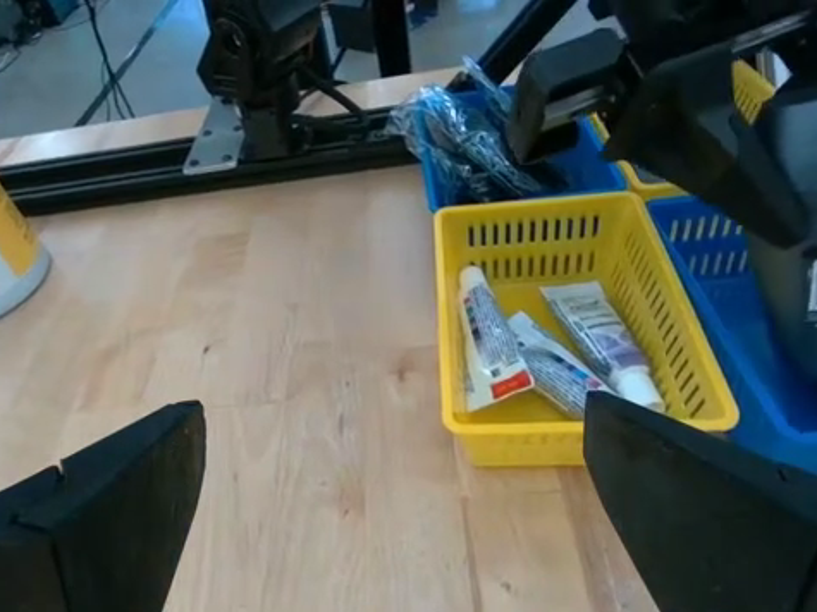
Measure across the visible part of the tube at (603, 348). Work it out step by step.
Real size: about 2.7 cm
Edge pixels: (586, 359), (629, 333)
Size in pixels = sqrt((629 - 586)^2 + (359 - 333)^2) = 50 px
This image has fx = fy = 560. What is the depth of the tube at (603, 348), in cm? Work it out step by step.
Depth = focal length * real size / size in pixels = 560 * 2.7 / 50 = 30.2 cm
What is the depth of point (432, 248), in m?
0.395
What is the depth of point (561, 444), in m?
0.235
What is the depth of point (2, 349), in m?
0.399
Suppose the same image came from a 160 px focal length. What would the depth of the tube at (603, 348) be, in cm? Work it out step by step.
Depth = focal length * real size / size in pixels = 160 * 2.7 / 50 = 8.6 cm
